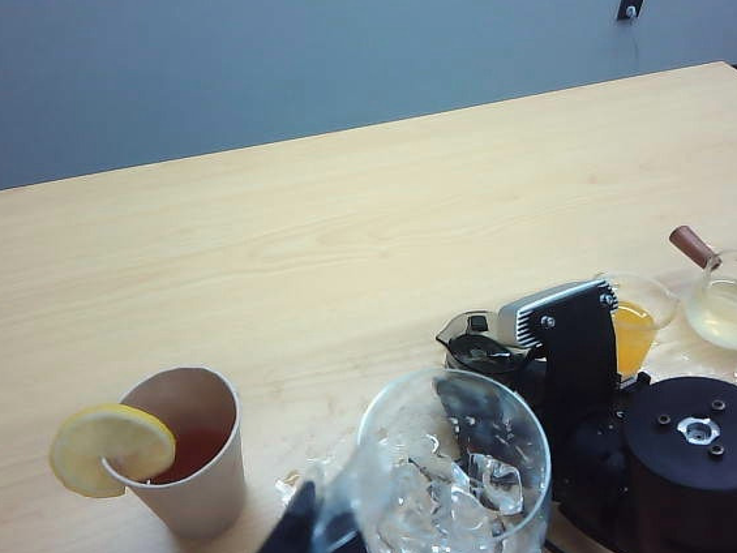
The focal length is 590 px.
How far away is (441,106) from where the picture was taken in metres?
1.829

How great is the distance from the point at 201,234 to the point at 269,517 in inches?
11.92

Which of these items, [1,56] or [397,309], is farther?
[1,56]

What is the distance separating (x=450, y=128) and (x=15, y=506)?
0.582 metres

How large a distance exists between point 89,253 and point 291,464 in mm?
308

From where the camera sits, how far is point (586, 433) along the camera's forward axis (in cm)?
33.2

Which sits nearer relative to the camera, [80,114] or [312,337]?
[312,337]

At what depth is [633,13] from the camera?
6.270 feet

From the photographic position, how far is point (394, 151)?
27.36 inches

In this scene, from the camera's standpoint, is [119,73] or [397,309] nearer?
[397,309]

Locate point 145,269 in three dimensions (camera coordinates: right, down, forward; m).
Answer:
(-0.208, -0.007, 0.557)

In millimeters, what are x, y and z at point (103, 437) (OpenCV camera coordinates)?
(-139, 84, 316)

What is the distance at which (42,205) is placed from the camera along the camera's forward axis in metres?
0.630

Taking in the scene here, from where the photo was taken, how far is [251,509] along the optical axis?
391 millimetres

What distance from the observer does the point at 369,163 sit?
68.0 centimetres

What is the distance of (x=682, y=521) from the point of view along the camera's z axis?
0.817 ft

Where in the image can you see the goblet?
[455,475]

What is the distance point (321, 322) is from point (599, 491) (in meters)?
0.263
